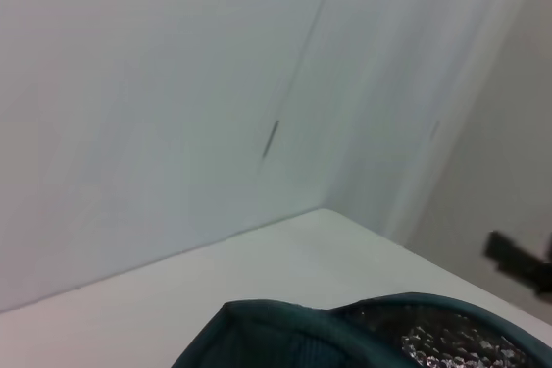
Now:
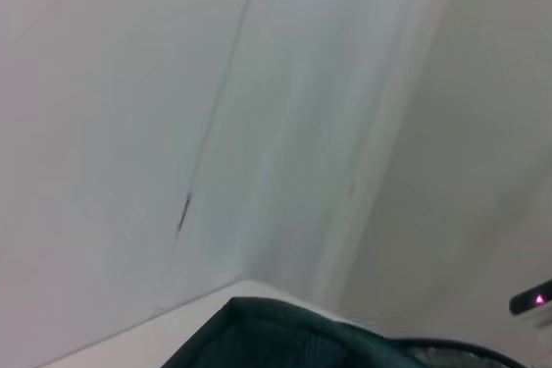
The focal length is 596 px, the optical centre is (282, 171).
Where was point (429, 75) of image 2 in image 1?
[527, 6]
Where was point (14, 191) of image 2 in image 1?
[114, 89]
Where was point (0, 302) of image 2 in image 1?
[96, 195]
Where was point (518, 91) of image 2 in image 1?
out of view
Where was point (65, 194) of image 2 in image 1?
[159, 97]
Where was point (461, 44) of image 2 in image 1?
out of view
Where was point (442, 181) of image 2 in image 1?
[528, 121]
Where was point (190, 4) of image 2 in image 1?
out of view
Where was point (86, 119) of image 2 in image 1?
[183, 22]
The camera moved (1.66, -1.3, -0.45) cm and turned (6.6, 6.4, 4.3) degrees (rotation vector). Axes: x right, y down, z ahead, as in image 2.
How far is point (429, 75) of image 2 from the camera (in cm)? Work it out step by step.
Match in image 1: (527, 6)
Lens distortion: small
Corrected for the turn = (527, 6) rotated by (-6.6, -6.4, -4.3) degrees = (438, 68)
Parallax in x = 438 - 429 = 9 px, too small to triangulate
Depth by eye: about 159.4 cm
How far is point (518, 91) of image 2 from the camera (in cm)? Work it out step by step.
Match in image 1: out of view, so can't triangulate
Depth by eye: about 151.2 cm
